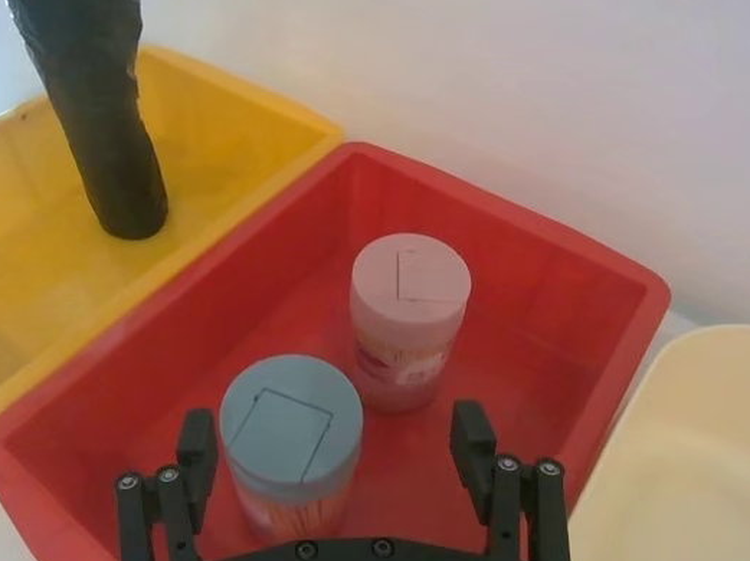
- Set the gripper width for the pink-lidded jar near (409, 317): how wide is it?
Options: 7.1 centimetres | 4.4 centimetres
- 4.4 centimetres
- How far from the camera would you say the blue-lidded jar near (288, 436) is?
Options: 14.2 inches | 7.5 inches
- 7.5 inches
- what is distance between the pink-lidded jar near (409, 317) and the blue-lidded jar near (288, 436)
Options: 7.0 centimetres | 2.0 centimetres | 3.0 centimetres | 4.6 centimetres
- 7.0 centimetres
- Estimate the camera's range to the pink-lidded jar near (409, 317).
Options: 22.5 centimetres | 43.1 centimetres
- 22.5 centimetres
